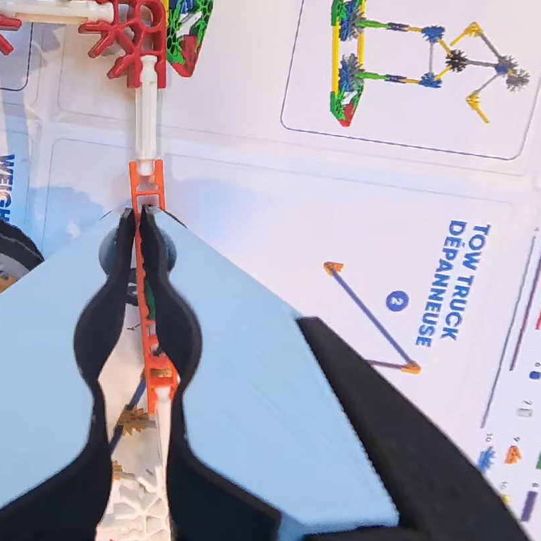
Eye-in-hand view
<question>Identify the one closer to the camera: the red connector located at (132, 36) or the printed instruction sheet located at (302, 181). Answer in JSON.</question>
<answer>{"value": "red connector"}</answer>
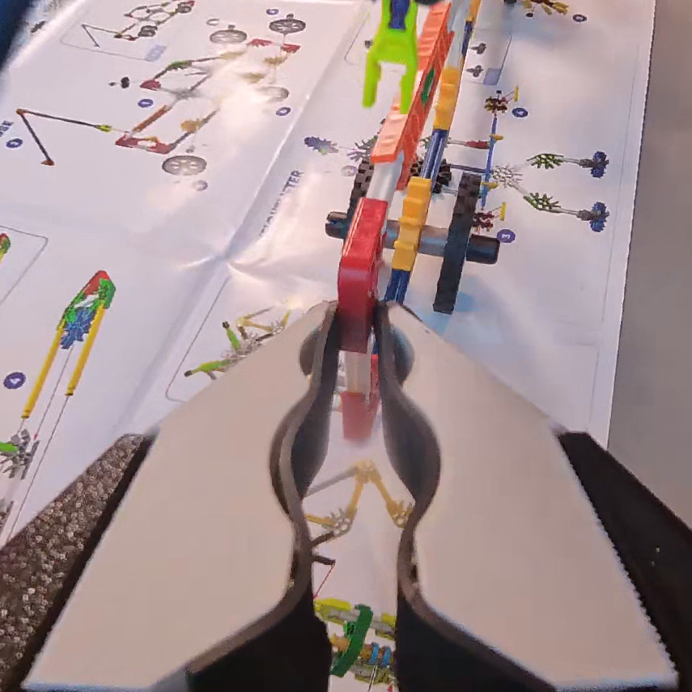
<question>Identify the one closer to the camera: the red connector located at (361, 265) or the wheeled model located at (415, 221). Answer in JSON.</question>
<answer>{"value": "red connector"}</answer>
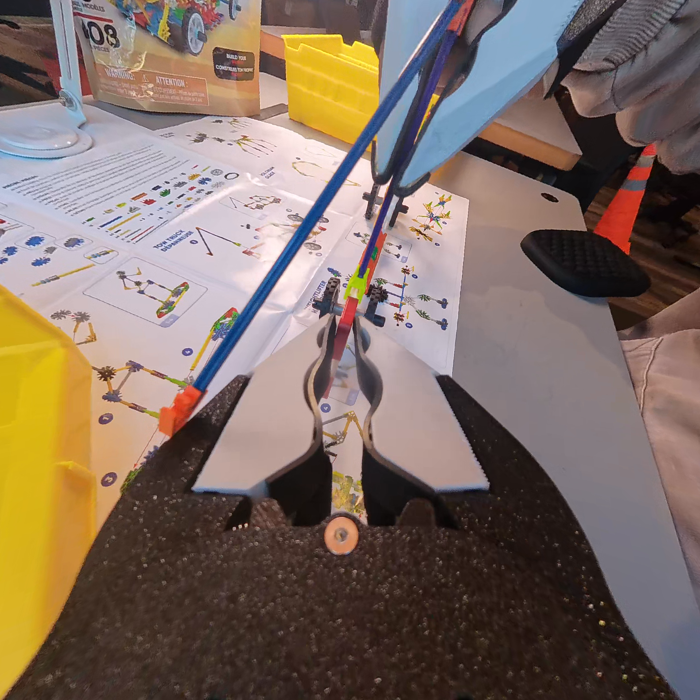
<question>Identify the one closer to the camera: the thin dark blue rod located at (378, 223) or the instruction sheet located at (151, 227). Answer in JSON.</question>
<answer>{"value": "thin dark blue rod"}</answer>
